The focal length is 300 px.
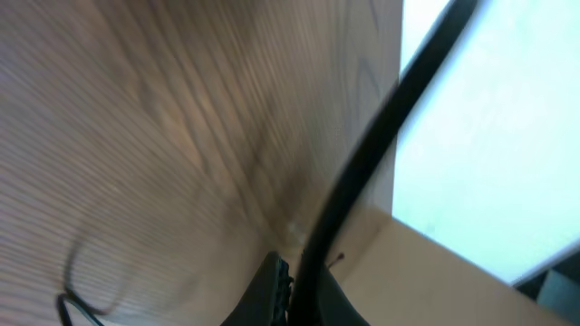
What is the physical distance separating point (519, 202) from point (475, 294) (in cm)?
38.9

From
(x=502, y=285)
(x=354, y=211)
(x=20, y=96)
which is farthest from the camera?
(x=502, y=285)

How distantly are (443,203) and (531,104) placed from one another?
1.195 feet

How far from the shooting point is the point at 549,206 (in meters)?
0.49

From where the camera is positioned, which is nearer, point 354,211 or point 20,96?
point 20,96

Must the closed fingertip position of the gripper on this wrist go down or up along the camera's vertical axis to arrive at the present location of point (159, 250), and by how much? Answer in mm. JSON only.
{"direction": "down", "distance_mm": 46}

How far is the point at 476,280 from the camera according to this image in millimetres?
802

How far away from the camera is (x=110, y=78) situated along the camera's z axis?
17.6 cm

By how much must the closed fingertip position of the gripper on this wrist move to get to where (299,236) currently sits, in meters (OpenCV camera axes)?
(0.014, 0.088, 0.393)

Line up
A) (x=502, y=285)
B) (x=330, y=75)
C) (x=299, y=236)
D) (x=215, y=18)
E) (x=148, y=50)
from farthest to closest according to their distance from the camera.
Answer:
(x=502, y=285), (x=299, y=236), (x=330, y=75), (x=215, y=18), (x=148, y=50)

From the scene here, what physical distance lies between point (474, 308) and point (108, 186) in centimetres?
91.0

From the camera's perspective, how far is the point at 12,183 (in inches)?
6.43

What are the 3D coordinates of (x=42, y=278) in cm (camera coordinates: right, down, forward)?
(-17.2, 7.9, 20.0)

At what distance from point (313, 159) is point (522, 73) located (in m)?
0.28

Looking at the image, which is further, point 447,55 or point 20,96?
point 447,55

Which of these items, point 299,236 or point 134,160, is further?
point 299,236

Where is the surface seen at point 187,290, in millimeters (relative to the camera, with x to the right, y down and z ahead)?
(-117, 142, 328)

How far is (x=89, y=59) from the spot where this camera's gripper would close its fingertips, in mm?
161

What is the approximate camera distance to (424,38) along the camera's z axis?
41.6cm

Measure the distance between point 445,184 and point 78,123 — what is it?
2.169ft

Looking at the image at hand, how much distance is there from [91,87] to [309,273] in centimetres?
17.1

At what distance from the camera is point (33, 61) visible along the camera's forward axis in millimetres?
147

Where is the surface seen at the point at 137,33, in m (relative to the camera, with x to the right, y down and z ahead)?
(-0.093, -0.079, 0.175)

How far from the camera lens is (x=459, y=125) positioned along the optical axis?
49.1 centimetres

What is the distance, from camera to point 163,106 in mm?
209

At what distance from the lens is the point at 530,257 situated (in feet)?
2.08

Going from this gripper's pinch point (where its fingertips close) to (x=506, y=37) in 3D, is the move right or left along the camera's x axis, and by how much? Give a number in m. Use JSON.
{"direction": "right", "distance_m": 0.255}
